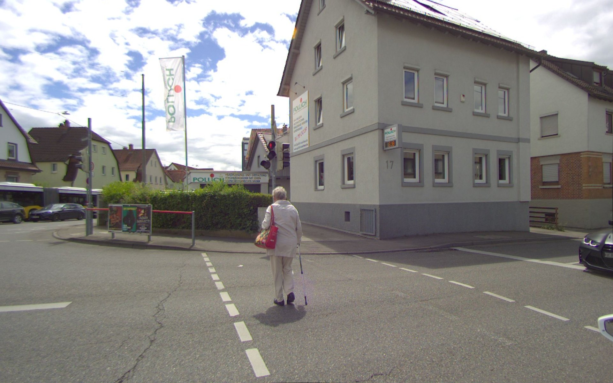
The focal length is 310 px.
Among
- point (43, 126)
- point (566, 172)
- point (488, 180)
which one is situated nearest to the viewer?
point (488, 180)

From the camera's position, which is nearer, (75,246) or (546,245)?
(75,246)

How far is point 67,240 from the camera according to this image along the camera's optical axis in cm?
1076

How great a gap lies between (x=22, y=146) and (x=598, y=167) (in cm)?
4831

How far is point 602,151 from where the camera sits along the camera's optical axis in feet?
63.0

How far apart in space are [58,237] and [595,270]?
15812 millimetres

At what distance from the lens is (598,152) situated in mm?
18991

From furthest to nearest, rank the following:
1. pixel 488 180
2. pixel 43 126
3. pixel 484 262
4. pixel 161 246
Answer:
pixel 43 126 > pixel 488 180 > pixel 161 246 > pixel 484 262

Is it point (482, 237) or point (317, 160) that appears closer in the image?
point (482, 237)

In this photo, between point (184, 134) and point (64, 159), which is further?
point (64, 159)

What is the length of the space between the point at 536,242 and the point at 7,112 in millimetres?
42632

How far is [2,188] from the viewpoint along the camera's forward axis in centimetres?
2384

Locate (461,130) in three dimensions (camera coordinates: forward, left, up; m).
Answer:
(13.87, -6.73, 2.70)

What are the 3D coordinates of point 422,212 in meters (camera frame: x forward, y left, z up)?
(12.76, -4.61, -0.73)

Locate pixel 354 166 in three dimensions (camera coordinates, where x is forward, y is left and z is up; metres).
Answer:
(13.16, -1.93, 1.10)

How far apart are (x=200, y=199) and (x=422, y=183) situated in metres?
8.75

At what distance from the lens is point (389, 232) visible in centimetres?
1203

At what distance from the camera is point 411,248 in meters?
10.1

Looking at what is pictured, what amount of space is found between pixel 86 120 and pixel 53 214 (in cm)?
1755

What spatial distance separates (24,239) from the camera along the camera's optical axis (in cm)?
1127

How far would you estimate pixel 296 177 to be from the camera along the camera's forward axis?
18837 millimetres

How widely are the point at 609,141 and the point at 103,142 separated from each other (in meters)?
53.8

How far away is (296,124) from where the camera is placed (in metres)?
18.9
